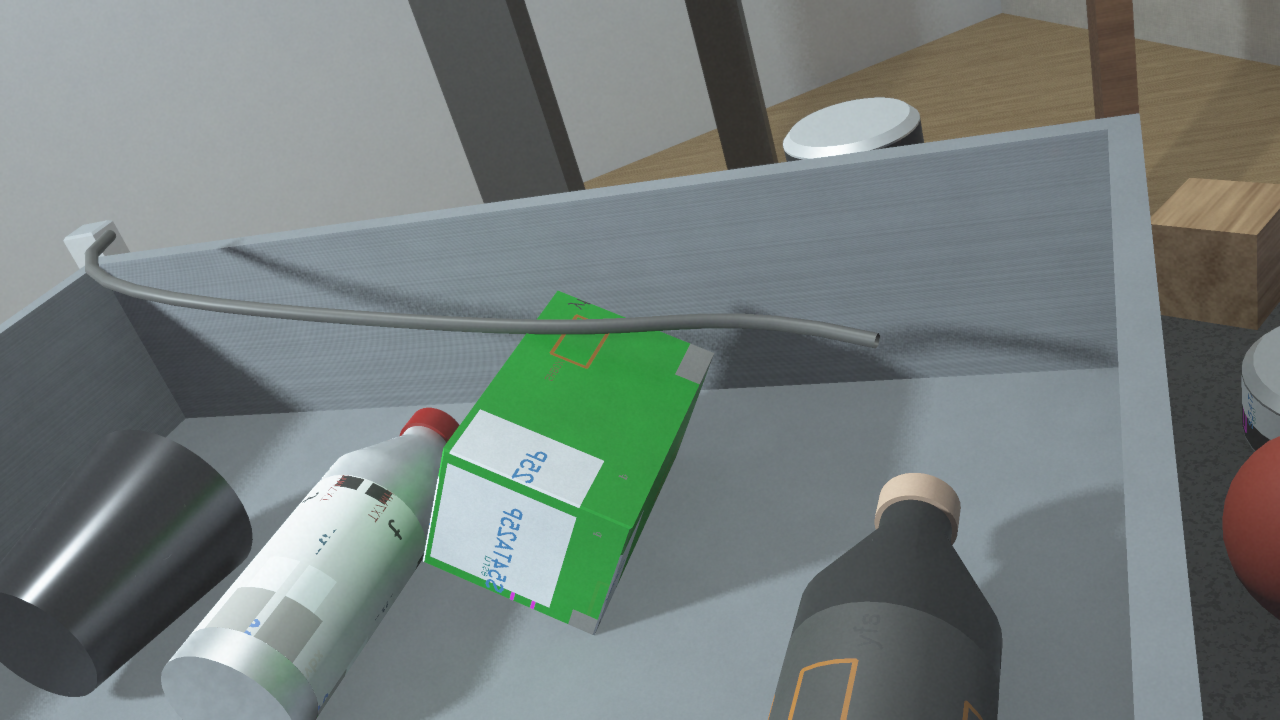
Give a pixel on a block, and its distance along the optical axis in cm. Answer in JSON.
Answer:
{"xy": [1219, 252], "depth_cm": 50.9}

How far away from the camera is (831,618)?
0.342 meters

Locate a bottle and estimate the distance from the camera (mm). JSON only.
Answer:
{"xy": [315, 586], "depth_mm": 454}

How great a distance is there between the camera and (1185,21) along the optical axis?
10.591ft

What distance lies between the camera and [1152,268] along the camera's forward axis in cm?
36.1

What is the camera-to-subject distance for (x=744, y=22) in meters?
2.676

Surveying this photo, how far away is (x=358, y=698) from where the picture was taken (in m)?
0.467

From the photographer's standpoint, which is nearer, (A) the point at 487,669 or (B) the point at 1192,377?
(A) the point at 487,669

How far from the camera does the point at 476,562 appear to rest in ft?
1.497

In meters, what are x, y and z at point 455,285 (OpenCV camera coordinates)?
(-0.101, -0.041, 0.611)

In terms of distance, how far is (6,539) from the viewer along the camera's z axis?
24.58 inches

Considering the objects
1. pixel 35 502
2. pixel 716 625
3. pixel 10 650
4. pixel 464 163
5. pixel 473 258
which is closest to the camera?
pixel 716 625

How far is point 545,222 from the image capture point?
570 millimetres

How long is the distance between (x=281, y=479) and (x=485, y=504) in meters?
0.253

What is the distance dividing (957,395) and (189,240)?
3.205m

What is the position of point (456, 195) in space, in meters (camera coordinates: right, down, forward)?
(-0.585, -0.524, 3.573)

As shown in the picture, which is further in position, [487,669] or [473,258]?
[473,258]

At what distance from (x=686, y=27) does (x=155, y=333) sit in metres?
3.132

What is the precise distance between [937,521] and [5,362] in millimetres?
520
